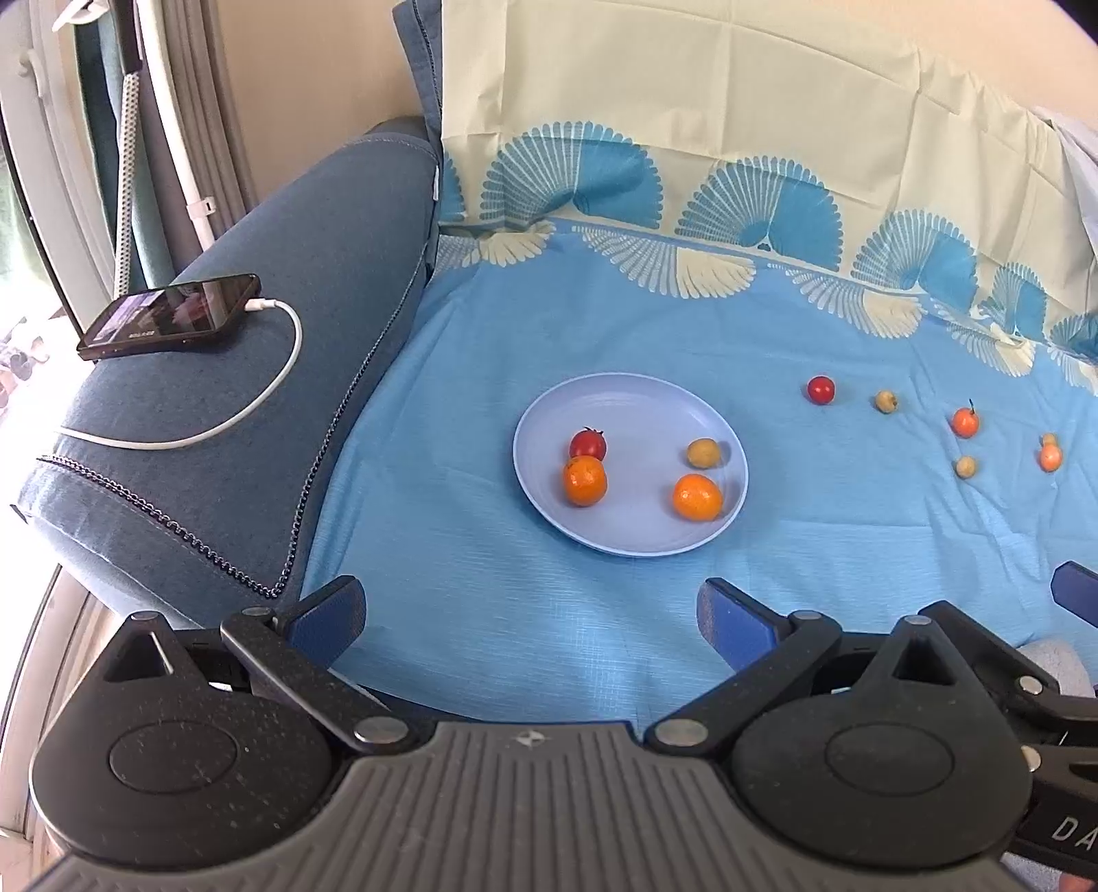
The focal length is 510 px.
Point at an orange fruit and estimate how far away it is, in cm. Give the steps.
Position in the image: (695, 497)
Edge pixels: (697, 474), (697, 520)
Size in pixels = 520 - 474 = 46 px
Actual size ≈ 3.6 cm
Distance = focal length * actual size / size in pixels = 510 * 3.6 / 46 = 39.9 cm
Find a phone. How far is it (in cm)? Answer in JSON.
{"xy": [189, 314], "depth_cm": 29.0}
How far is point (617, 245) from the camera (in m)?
0.644
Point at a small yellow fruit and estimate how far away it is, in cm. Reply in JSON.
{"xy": [703, 453], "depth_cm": 41.6}
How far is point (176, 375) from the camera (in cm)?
27.1
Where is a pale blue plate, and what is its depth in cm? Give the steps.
Position in the image: (650, 419)
Edge pixels: (513, 445), (747, 484)
Size in pixels = sqrt((747 - 513)^2 + (484 - 445)^2) = 237 px
Actual size ≈ 19.6 cm
Distance = focal length * actual size / size in pixels = 510 * 19.6 / 237 = 42.2 cm
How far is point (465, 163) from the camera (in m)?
0.610
